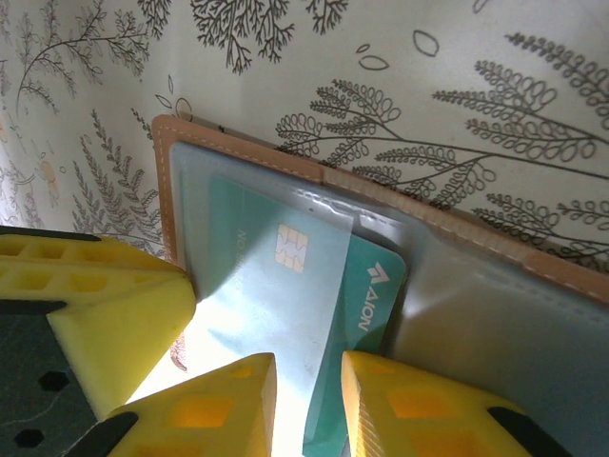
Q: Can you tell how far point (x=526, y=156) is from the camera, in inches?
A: about 2.4 in
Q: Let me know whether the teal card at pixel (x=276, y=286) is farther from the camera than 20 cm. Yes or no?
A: no
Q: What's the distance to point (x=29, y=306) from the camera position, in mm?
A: about 84 mm
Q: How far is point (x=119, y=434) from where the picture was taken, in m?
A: about 0.057 m
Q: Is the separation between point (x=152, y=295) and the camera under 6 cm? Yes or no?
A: no
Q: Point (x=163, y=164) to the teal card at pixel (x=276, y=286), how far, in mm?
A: about 57 mm
